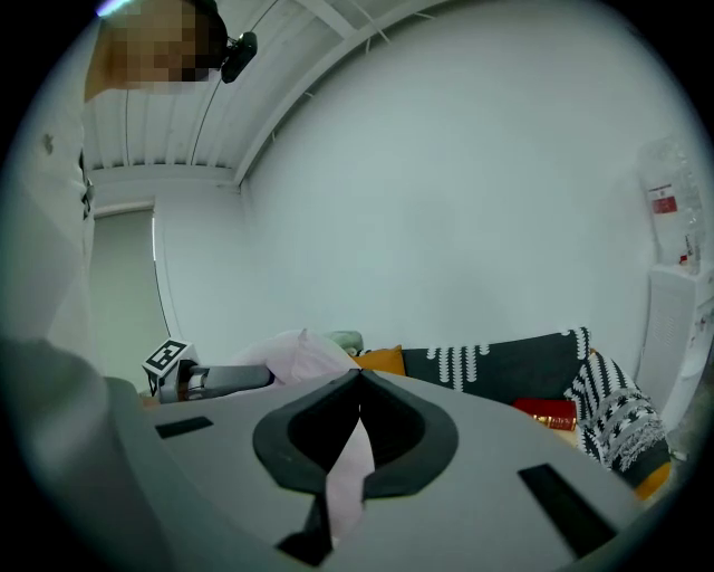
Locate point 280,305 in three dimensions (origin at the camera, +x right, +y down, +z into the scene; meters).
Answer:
(-0.775, 0.194, 1.589)

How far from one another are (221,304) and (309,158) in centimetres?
154.5

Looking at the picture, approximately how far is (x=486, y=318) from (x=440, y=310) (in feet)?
0.751

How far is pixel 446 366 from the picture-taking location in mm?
740

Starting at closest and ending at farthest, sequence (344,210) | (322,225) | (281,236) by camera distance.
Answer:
(344,210) < (322,225) < (281,236)

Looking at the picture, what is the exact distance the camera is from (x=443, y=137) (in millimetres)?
614

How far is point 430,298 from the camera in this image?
2.671ft

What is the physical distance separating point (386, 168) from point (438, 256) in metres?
0.564

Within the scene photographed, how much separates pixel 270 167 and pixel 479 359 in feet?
7.458

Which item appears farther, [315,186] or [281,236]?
[281,236]

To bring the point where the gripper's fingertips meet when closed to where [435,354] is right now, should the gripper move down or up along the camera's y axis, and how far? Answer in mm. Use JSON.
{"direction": "down", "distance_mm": 304}

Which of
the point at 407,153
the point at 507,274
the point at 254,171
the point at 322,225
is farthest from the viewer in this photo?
the point at 254,171

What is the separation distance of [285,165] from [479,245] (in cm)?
164.6

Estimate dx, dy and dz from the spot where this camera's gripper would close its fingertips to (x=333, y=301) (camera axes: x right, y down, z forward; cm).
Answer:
(-17.3, 5.4, 108.2)

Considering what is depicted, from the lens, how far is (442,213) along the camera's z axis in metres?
0.711

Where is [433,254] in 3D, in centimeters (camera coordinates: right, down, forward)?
(36.4, -15.4, 77.0)

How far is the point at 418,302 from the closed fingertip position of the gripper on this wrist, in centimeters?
81.2

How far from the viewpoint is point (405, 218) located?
816 mm

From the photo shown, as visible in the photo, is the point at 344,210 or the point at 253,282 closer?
the point at 344,210

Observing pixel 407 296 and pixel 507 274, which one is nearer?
pixel 507 274

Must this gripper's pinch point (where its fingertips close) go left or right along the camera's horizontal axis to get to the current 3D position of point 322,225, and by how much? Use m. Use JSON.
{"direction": "left", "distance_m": 0.241}

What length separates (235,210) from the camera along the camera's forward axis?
166.0 centimetres

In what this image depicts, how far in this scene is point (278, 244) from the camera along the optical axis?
145.8 centimetres

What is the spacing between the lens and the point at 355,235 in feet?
3.285

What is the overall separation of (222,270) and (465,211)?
6.710 feet

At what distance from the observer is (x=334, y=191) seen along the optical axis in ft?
3.402

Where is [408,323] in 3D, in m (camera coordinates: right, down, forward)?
(0.280, 0.207, 0.902)
